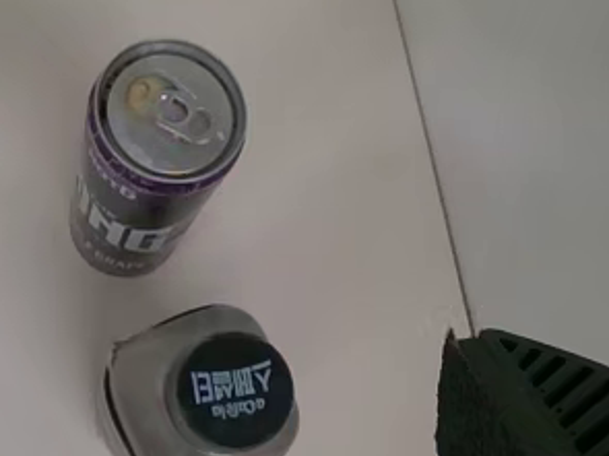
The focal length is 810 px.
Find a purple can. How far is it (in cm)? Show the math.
Pixel: (166, 118)
Edges: (85, 148), (226, 171)
Apparent size = √((226 - 85)² + (171 - 148)²) = 143 px
Actual size ≈ 5.1 cm
Distance = focal length · actual size / apparent size = 810 · 5.1 / 143 = 28.9 cm
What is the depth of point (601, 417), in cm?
8.8
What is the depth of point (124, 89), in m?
0.28
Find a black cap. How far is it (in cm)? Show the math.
Pixel: (234, 382)
Edges: (176, 391), (292, 391)
Apparent size = 292 - 176 = 116 px
Actual size ≈ 3.8 cm
Distance = focal length · actual size / apparent size = 810 · 3.8 / 116 = 26.5 cm
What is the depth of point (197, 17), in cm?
45.8
